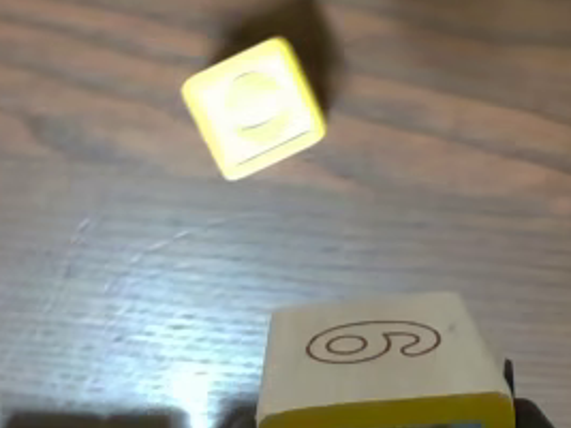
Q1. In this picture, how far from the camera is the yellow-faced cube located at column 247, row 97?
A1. 185 millimeters

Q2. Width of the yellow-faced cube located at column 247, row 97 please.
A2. 32 millimeters

